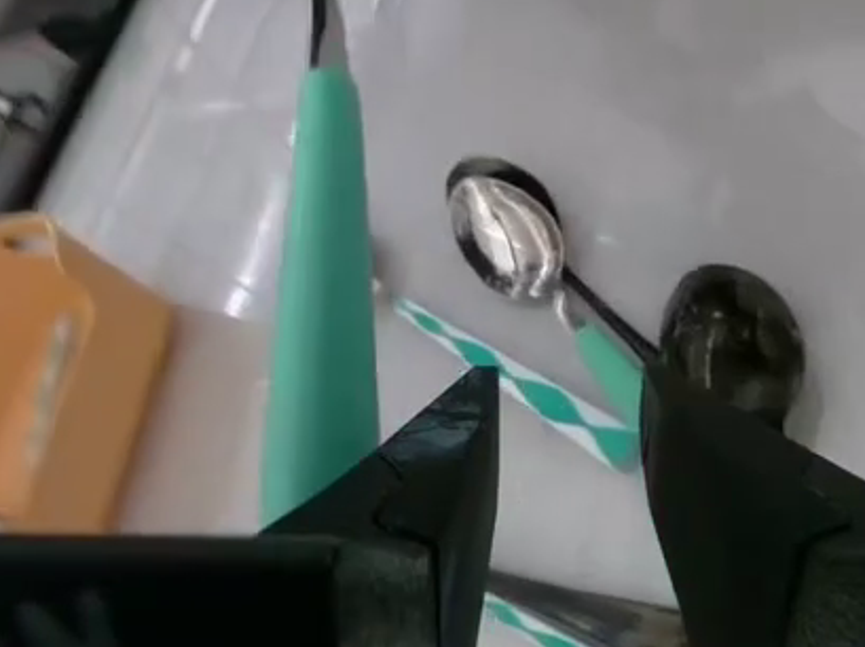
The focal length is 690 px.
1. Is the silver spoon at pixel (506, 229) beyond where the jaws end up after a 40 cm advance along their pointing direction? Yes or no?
no
